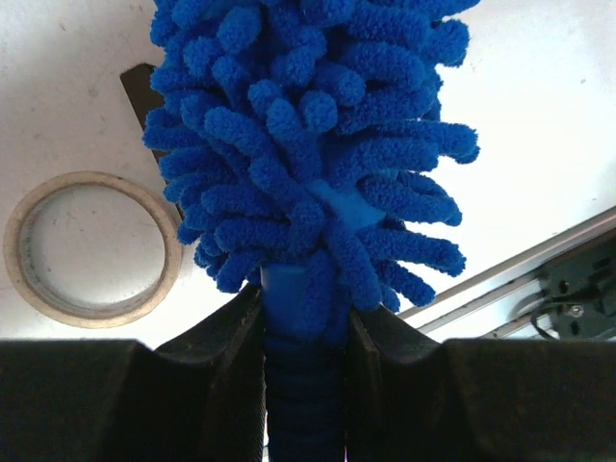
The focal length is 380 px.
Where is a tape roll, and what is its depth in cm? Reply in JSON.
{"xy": [125, 312], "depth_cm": 22.5}
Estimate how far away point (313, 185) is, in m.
0.103
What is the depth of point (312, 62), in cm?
9.5
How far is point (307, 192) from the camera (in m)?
0.104
